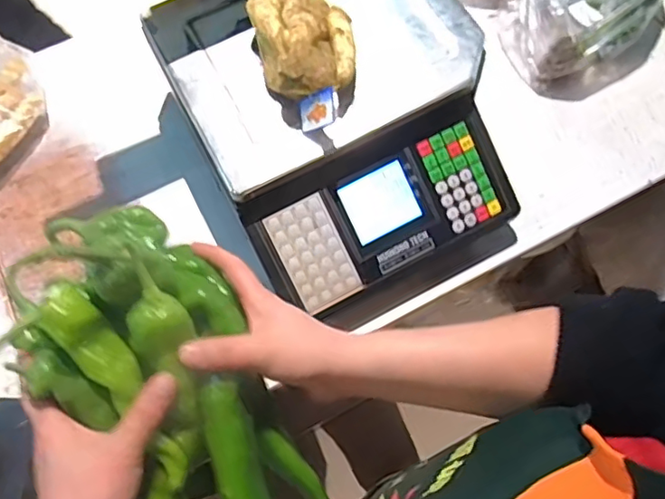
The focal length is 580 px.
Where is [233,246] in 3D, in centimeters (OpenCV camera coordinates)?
(-12.8, -0.4, 75.2)

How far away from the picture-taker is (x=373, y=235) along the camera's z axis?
0.681 meters

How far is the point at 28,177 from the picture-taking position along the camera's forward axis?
802 mm

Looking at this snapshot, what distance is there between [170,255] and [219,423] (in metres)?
0.138

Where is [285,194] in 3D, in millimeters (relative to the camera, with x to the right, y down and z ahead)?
(-53, -63, 652)

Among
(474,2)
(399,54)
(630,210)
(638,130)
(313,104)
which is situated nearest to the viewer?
(313,104)

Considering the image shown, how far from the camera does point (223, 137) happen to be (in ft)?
2.150

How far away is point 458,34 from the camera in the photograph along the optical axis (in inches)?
26.47

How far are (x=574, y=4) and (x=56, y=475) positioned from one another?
2.764 feet

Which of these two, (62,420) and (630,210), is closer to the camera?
(62,420)

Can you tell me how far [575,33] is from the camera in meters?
0.762

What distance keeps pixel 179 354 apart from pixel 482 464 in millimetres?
205

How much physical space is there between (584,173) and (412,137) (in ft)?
0.893

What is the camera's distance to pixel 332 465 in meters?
1.408

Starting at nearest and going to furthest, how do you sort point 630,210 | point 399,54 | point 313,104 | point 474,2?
point 313,104, point 399,54, point 474,2, point 630,210

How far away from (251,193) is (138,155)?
0.870ft

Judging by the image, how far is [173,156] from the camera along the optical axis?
0.810 m

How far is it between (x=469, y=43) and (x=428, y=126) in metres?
0.106

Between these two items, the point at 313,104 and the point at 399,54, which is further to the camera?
the point at 399,54

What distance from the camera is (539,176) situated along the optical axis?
0.786 m

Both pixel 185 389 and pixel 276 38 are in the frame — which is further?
pixel 276 38

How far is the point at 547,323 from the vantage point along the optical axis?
40.6 centimetres

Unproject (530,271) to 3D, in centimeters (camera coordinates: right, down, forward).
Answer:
(43.9, 4.6, 129.6)
